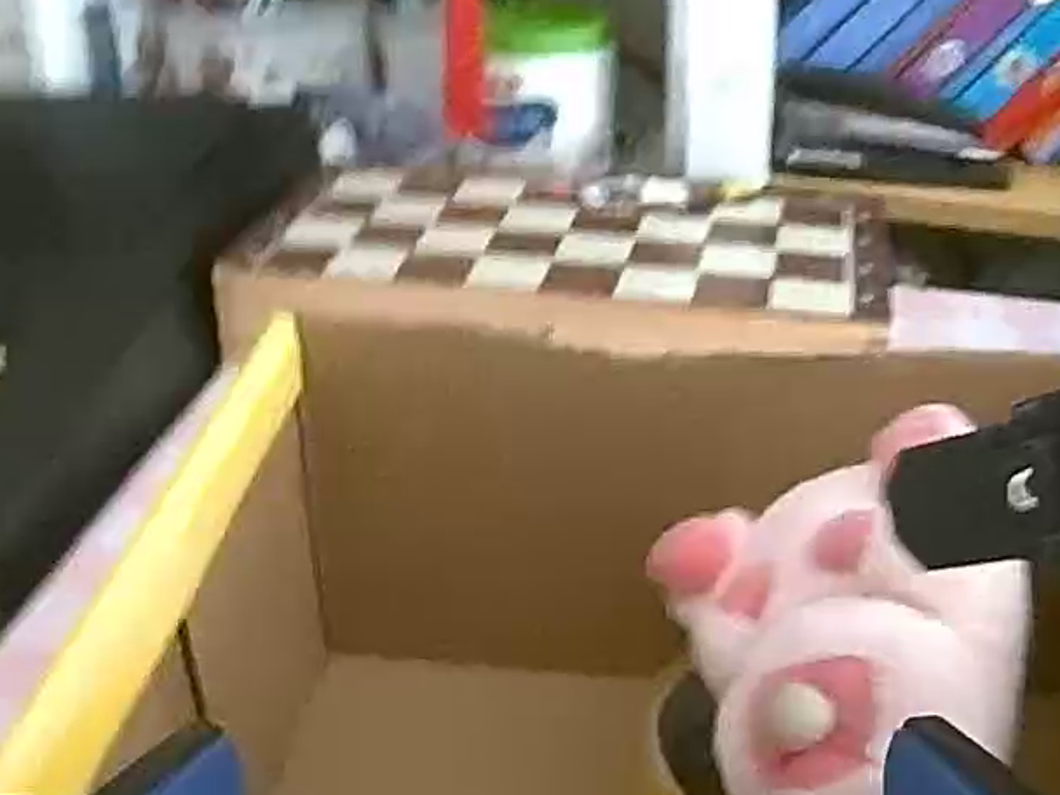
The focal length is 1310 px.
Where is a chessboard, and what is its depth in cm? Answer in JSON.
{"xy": [666, 243], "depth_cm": 56.3}
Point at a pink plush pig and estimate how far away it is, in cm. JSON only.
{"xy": [822, 637], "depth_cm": 25.9}
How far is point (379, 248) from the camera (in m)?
0.558
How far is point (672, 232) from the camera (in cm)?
57.3
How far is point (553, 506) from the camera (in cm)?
36.0
